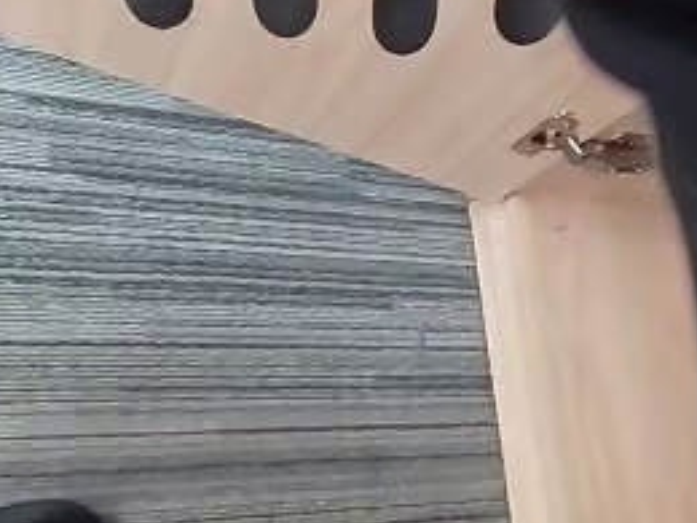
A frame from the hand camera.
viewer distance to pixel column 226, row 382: 54.3 centimeters
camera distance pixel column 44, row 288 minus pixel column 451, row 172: -9.8 centimeters
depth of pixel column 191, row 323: 54.4 centimeters
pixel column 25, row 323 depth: 50.3 centimeters
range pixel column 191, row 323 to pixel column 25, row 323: 10.2 centimeters
